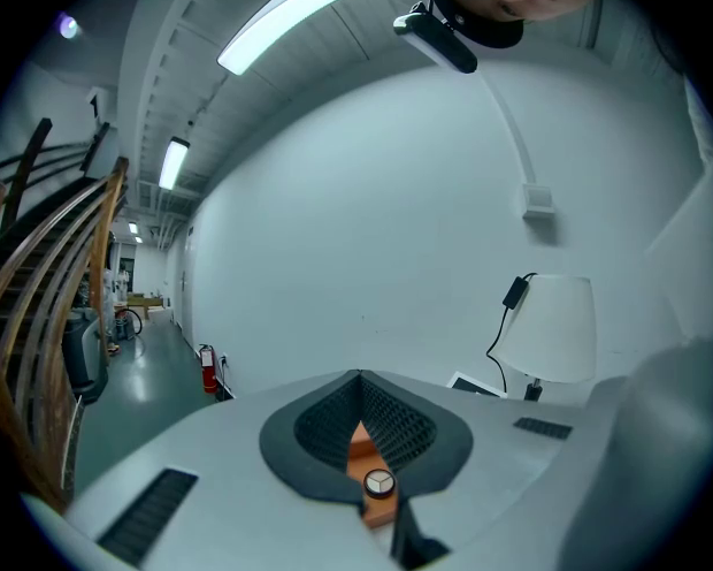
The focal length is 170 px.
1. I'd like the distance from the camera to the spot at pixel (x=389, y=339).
That's 529 millimeters.
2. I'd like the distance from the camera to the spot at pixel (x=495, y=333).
That's 378 millimeters.
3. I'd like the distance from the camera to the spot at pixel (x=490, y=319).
That's 389 millimeters.
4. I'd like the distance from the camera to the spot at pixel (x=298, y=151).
That's 829 millimeters.
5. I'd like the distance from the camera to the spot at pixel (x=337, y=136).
That's 691 millimeters.
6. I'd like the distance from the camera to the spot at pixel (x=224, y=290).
That's 1167 millimeters.
